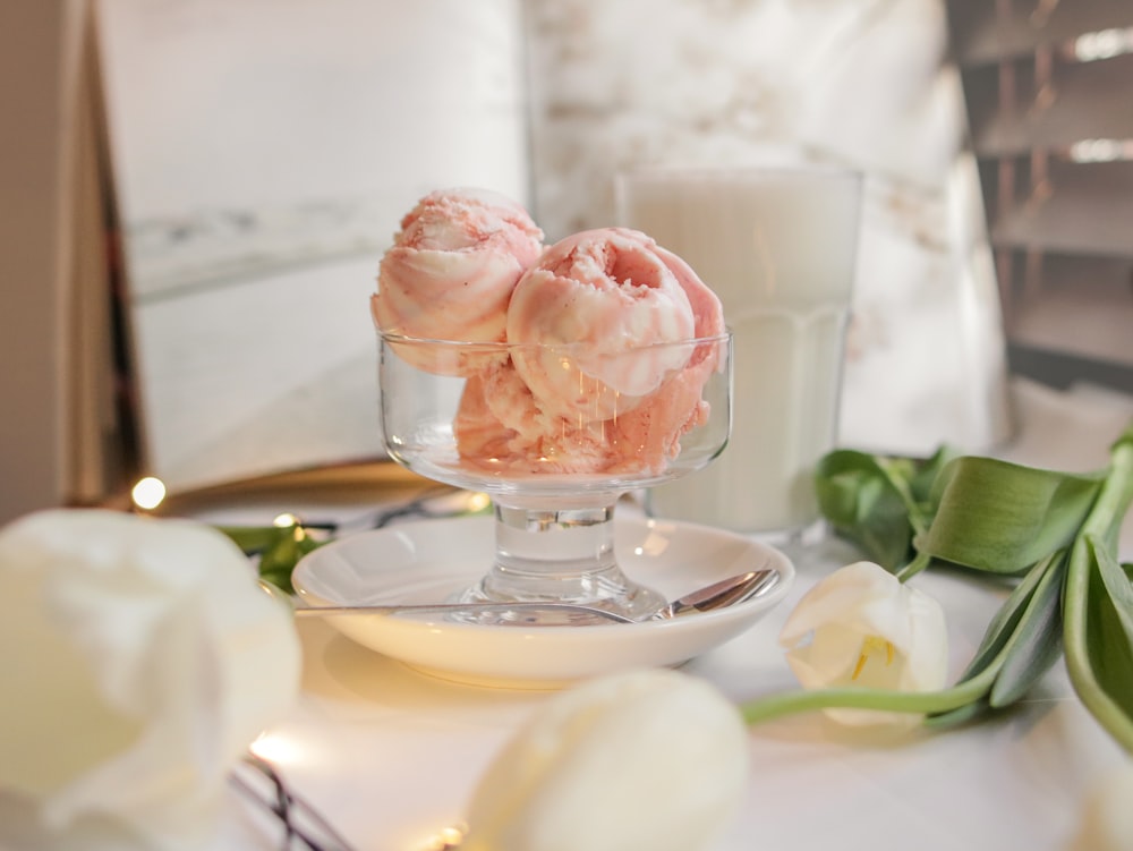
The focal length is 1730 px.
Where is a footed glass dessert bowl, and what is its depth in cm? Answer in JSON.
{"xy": [555, 447], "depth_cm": 48.1}
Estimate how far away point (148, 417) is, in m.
0.701
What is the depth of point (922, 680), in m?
0.413
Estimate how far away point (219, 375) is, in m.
0.710
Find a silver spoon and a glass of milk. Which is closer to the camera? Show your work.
Silver spoon: at (672, 611), depth ≈ 48.4 cm
Glass of milk: at (768, 323), depth ≈ 61.4 cm
Comparison: 48.4 < 61.4
Answer: silver spoon
